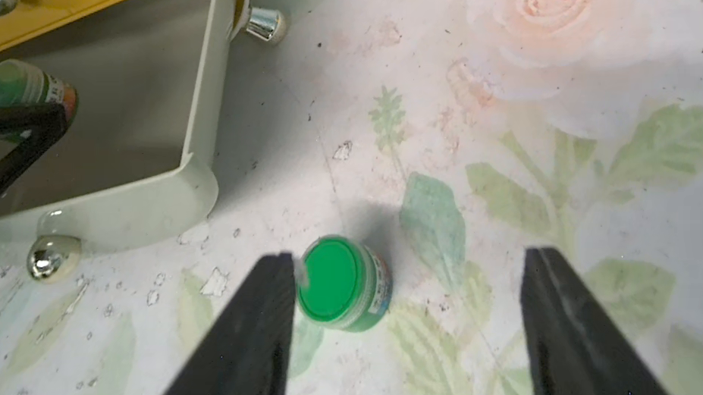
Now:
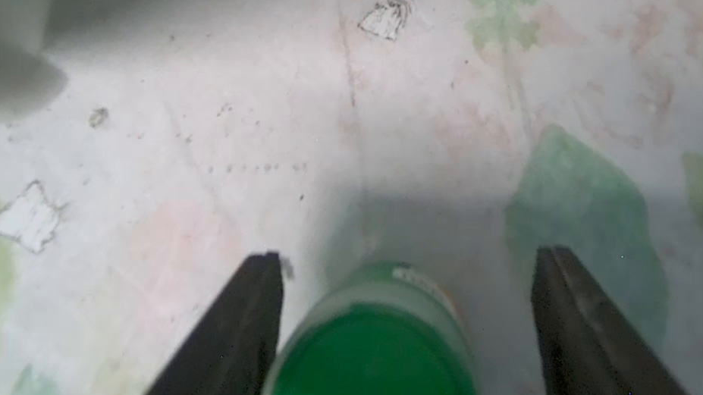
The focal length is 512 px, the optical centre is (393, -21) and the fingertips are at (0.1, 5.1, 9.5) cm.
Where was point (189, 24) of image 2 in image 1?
[266, 181]
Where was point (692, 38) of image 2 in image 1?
[464, 115]
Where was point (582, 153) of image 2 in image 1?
[425, 180]
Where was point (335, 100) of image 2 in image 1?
[327, 192]
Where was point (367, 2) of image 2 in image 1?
[335, 146]
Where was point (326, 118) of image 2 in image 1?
[325, 201]
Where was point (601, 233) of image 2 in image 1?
[436, 210]
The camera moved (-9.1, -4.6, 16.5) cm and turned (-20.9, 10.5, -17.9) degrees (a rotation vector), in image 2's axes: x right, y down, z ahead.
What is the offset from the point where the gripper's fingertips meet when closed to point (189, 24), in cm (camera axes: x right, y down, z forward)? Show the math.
Same point in image 1: (266, 181)
Lens distortion: small, but non-square pixels can throw off triangulation
Depth by eye ≈ 13.2 cm
Right of the camera = (x - centre x) × depth / focal length = (189 - 393) × 13.2 / 512 = -5.3 cm
Down from the camera = (y - centre y) × depth / focal length = (24 - (-21)) × 13.2 / 512 = 1.2 cm
From the fingertips = (right, down, depth) - fingertips = (-5.3, 1.2, 13.2) - (0.1, 5.1, 9.5) = (-5.4, -3.9, 3.7) cm
Is that point where the fingertips would close? no
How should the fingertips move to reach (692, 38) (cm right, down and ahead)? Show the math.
Same point in image 1: (464, 115)
Lens distortion: small
Without the rotation = (464, 115) rotated by (20.9, -10.5, 17.9) degrees = (355, -73)
Parallax in x = 355 - 692 = -337 px
Pixels from centre = 355 - 393 = -38 px
Depth = (focal length × move right - pixels from centre × move ahead) / parallax = (512 × (-9.1) - (-38) × 16.5) / (-337) = (-4659.2 - (-627)) / (-337) = -4032.2 / (-337) = 12.0 cm
Right of the camera = (x - centre x) × depth / focal length = (692 - 393) × 12.0 / 512 = 7.0 cm
Down from the camera = (y - centre y) × depth / focal length = (38 - (-21)) × 12.0 / 512 = 1.4 cm
From the fingertips = (right, down, depth) - fingertips = (7.0, 1.4, 12.0) - (0.1, 5.1, 9.5) = (6.9, -3.7, 2.5) cm
Is that point where the fingertips would close? no
